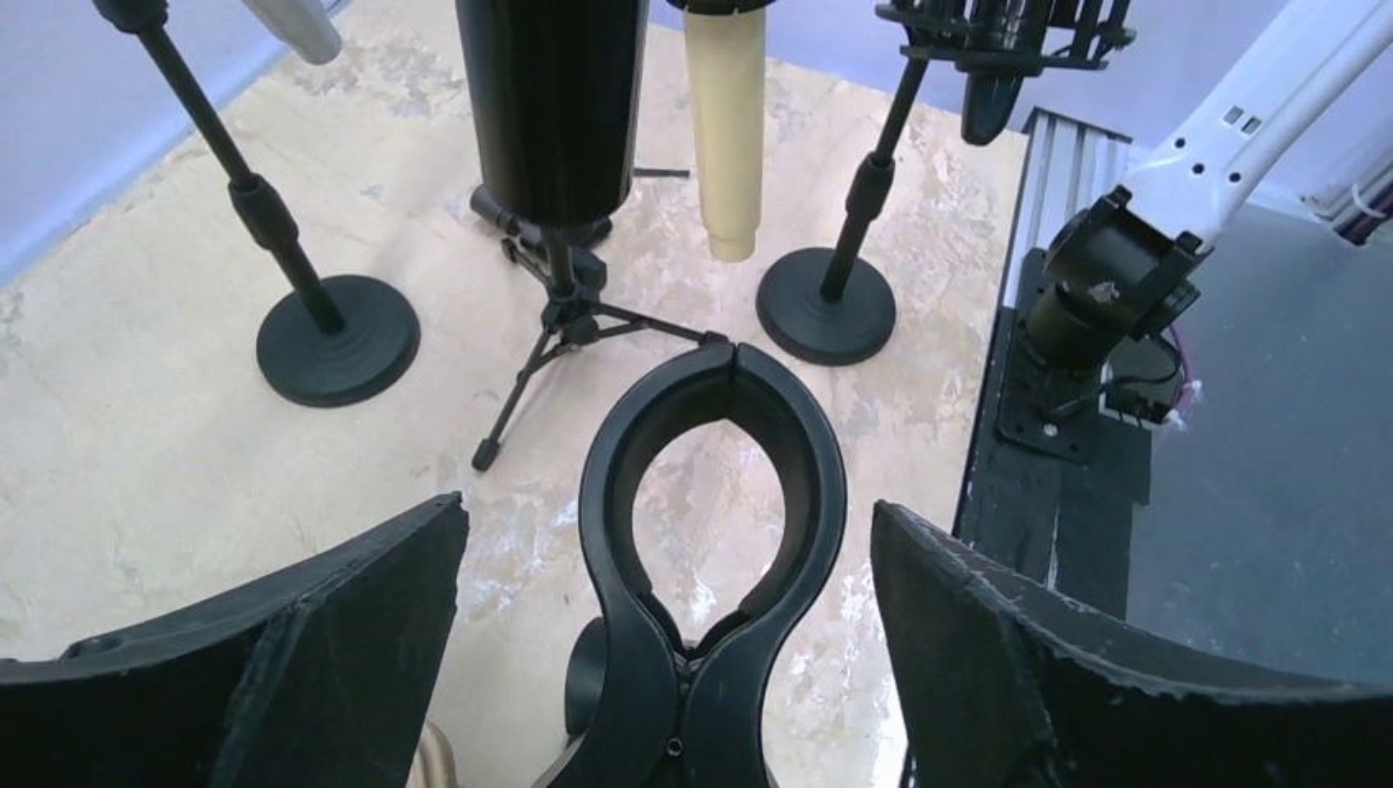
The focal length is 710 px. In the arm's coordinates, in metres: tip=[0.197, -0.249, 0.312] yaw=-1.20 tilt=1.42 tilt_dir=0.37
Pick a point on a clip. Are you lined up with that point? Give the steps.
Clip: at (710, 476)
Going straight down, the gripper lands at: (669, 516)
Offset right in the picture ≈ 0.025 m
Offset up in the picture ≈ 0.160 m
Picture right, in the arm's axes = (cos(yaw), sin(yaw)) = (cos(-1.20), sin(-1.20)) = (0.362, -0.932)
Picture up, in the arm's axes = (-sin(yaw), cos(yaw)) = (0.932, 0.362)
Move = offset right × picture right + offset up × picture up = 0.025 × (0.362, -0.932) + 0.160 × (0.932, 0.362) = (0.158, 0.035) m
Goal = tip + move = (0.197, -0.249) + (0.158, 0.035) = (0.355, -0.214) m
Distance to move = √(0.158² + 0.035²) = 0.162 m
Lined up (within 0.02 m)? 0.162 ≥ 0.02, so no
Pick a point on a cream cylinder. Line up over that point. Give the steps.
Cream cylinder: at (725, 132)
Going straight down, the gripper lands at: (669, 516)
Offset right in the picture ≈ 0.018 m
Offset up in the picture ≈ 0.209 m
Picture right, in the arm's axes = (cos(yaw), sin(yaw)) = (cos(-1.20), sin(-1.20)) = (0.362, -0.932)
Picture up, in the arm's axes = (-sin(yaw), cos(yaw)) = (0.932, 0.362)
Move = offset right × picture right + offset up × picture up = 0.018 × (0.362, -0.932) + 0.209 × (0.932, 0.362) = (0.201, 0.059) m
Goal = tip + move = (0.197, -0.249) + (0.201, 0.059) = (0.398, -0.190) m
Distance to move = √(0.201² + 0.059²) = 0.209 m
Lined up before moving (within 0.02 m)? 0.209 ≥ 0.02, so no
